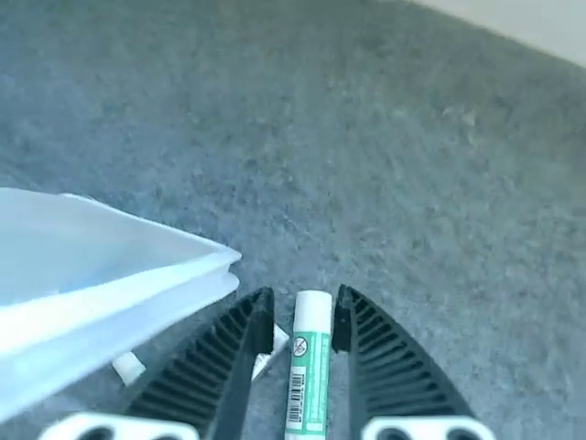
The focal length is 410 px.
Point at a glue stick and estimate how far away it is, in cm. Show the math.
Position in the image: (309, 367)
Edges: (291, 364), (329, 366)
Size in pixels = sqrt((329 - 291)^2 + (366 - 364)^2) = 38 px
Physical size ≈ 2.0 cm
Depth = focal length * physical size / size in pixels = 410 * 2.0 / 38 = 21.6 cm
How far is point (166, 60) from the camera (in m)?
0.321
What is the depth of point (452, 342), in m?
0.230
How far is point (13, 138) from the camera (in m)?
0.288
